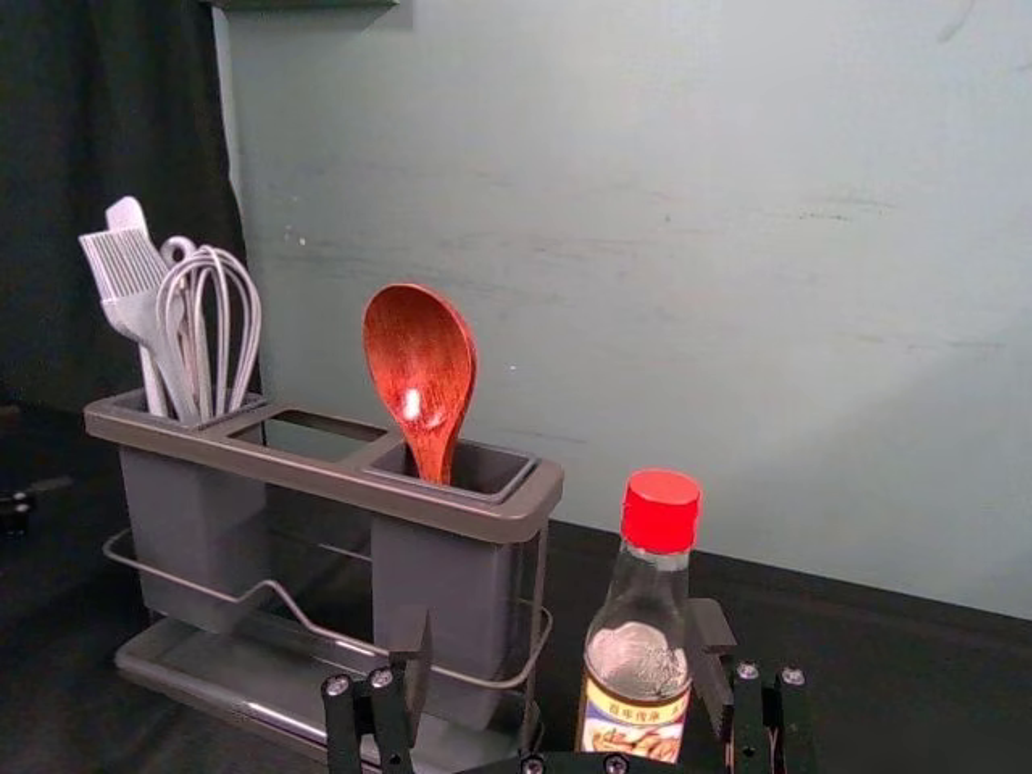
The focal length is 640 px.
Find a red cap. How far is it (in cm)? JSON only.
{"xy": [665, 499], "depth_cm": 23.6}
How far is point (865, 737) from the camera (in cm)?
35.7
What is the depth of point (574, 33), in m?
0.71
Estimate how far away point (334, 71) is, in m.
0.81
